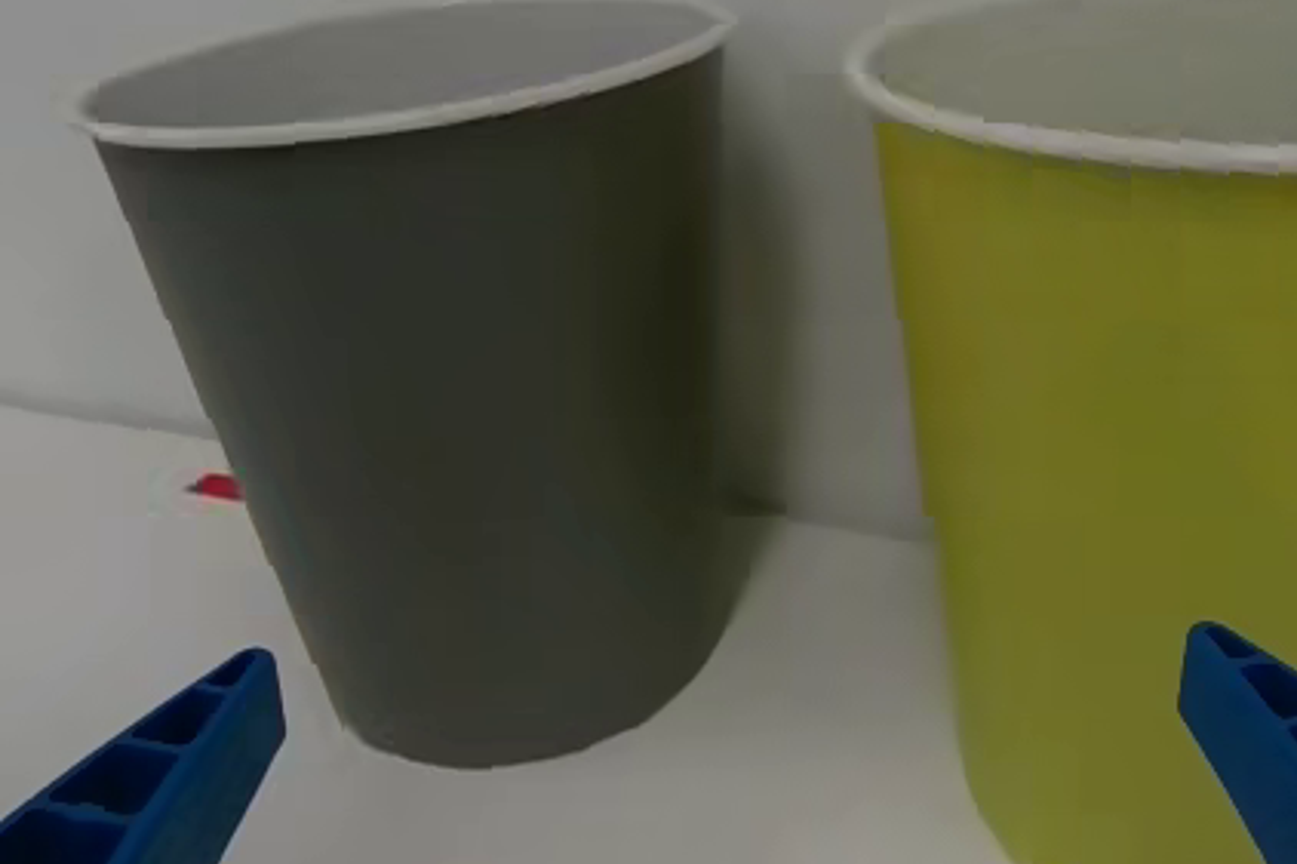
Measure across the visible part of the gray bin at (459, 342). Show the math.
Physical span ≈ 27.9 cm
Opposite edges: (397, 14), (468, 763)
Apparent span = √((468 - 397)² + (763 - 14)²) = 752 px
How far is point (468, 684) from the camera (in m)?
0.394
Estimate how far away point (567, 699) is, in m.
0.404
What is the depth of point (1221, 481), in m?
0.249
